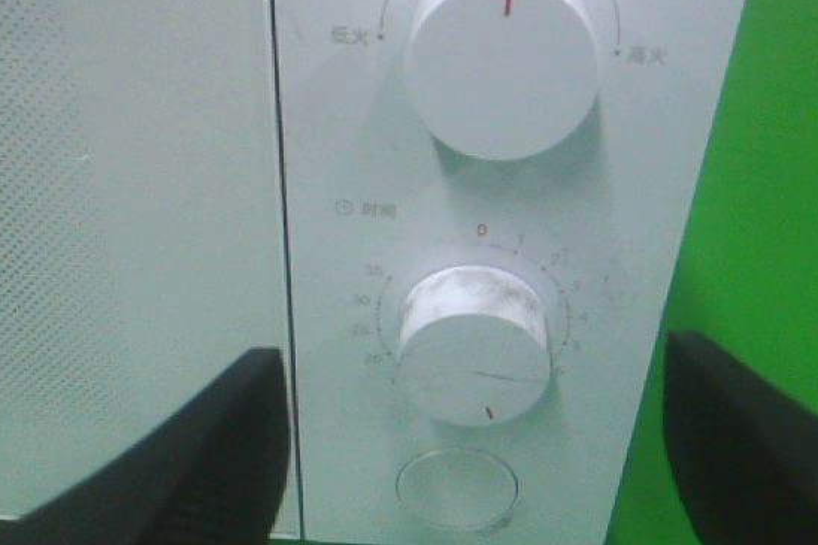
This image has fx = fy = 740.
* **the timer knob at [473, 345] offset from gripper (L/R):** right by 0.002 m
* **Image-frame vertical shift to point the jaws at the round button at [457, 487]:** down
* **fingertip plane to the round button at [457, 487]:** 0.071 m
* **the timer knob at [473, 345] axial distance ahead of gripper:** 0.044 m
